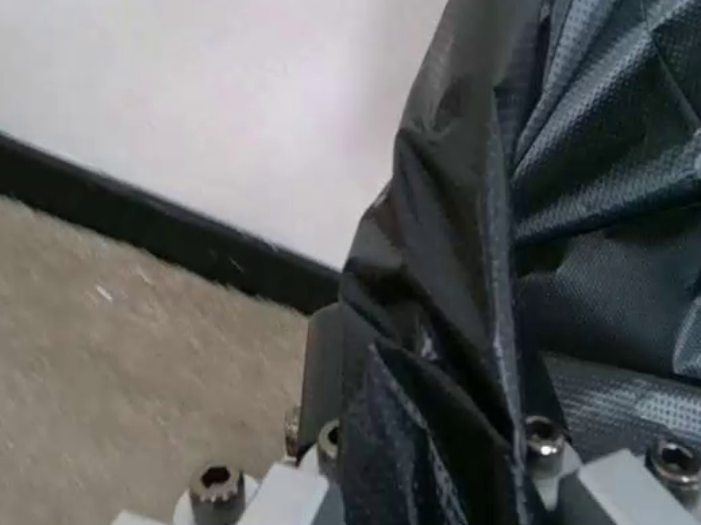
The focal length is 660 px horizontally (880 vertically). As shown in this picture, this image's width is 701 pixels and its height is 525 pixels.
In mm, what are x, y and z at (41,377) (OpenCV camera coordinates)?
(-250, 70, 535)

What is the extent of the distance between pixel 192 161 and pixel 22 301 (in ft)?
0.551

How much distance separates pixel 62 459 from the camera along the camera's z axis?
51.1 cm

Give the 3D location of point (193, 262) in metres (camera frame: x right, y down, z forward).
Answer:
(-0.150, 0.000, 0.637)

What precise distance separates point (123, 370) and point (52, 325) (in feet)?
0.216

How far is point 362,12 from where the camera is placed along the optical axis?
494 millimetres

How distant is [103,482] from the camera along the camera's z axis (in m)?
0.515

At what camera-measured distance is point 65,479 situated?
0.505 m

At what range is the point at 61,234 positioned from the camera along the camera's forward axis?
1.985 ft

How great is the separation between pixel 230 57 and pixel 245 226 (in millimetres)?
138

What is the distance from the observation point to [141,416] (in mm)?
554

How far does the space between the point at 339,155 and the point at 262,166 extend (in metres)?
0.069

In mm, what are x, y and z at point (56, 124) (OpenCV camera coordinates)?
(-251, -88, 560)

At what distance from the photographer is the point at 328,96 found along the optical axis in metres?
0.537

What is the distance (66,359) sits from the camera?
0.550 meters

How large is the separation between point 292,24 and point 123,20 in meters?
0.131

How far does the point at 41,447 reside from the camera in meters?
0.508

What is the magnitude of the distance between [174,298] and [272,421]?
12.7 centimetres
